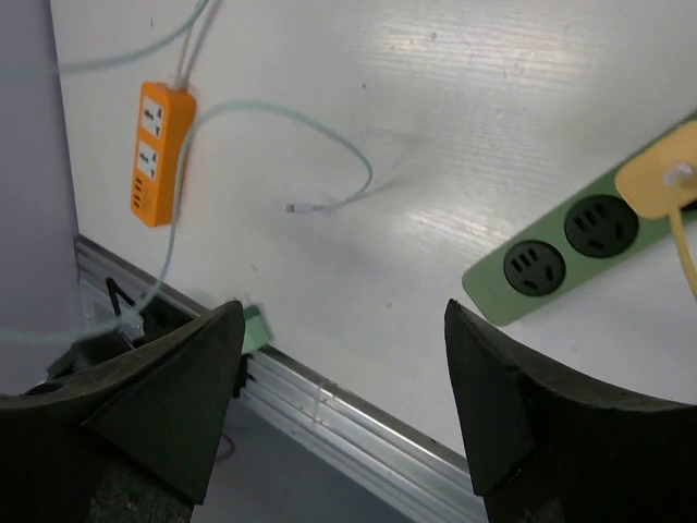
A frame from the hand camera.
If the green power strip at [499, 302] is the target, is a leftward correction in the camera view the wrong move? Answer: yes
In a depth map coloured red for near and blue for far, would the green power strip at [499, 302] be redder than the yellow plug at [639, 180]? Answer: no
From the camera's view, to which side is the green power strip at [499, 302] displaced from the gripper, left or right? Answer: right
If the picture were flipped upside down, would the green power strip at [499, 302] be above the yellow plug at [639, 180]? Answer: yes
